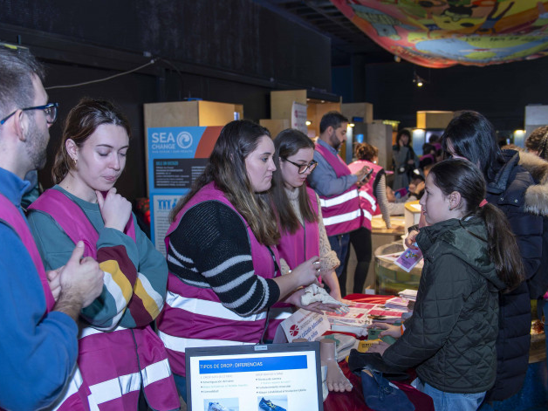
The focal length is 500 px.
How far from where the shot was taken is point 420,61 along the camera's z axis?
6170mm

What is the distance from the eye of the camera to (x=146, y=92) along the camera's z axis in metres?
5.08

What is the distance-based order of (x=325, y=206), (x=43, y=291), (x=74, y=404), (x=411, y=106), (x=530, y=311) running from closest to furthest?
(x=43, y=291) < (x=74, y=404) < (x=530, y=311) < (x=325, y=206) < (x=411, y=106)

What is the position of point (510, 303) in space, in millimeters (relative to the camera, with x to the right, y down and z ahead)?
(995, 412, 2111)

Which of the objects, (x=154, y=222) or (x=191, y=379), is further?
(x=154, y=222)

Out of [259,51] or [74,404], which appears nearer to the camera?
[74,404]

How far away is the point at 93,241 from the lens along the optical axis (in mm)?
1449

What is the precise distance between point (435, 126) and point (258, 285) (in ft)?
39.1

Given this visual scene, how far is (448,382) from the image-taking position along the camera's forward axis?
1746 millimetres

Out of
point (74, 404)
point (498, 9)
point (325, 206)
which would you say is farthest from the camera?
point (325, 206)

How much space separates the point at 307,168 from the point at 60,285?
1706 millimetres

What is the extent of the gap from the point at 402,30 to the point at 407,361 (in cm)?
339

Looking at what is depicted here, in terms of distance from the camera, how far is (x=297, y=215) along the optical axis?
8.43 ft

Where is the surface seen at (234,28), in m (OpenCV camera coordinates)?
(-0.52, -2.31, 6.59)

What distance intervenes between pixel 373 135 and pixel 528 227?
9.37 meters

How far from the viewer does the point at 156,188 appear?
444 centimetres

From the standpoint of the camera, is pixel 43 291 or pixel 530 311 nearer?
pixel 43 291

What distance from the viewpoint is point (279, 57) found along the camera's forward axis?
7.89m

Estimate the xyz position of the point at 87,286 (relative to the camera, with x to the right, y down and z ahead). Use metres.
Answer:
(-0.41, 0.18, 1.11)

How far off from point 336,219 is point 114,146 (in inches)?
113

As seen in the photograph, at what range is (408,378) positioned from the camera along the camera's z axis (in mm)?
1897

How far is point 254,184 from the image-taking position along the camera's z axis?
1.84 metres

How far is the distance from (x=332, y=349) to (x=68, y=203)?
95cm
